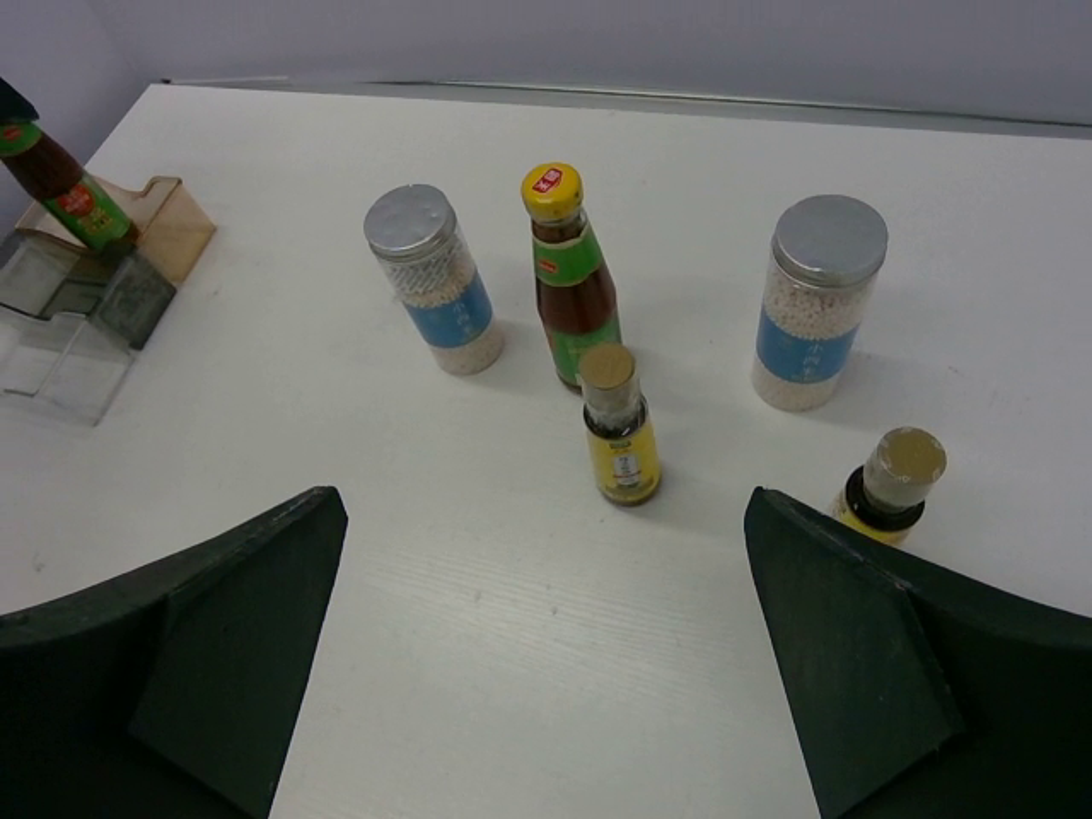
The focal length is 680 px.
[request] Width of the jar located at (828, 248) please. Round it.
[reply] 2 inches.
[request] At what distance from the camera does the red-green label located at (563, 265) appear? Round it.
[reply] 15 inches.
